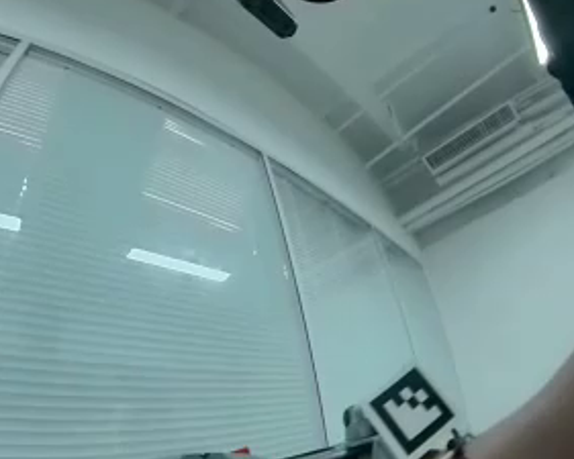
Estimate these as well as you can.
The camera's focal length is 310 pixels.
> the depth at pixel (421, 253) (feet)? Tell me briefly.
10.9 feet from the camera.
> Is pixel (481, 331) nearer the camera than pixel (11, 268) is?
No.
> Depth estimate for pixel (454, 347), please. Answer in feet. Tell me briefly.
About 8.9 feet.
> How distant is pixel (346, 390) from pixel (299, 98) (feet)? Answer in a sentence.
I'd say 7.8 feet.
